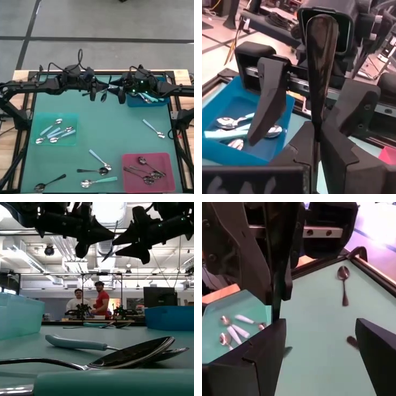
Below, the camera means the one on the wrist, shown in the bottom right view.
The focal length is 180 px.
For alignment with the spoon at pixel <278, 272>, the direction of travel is left.
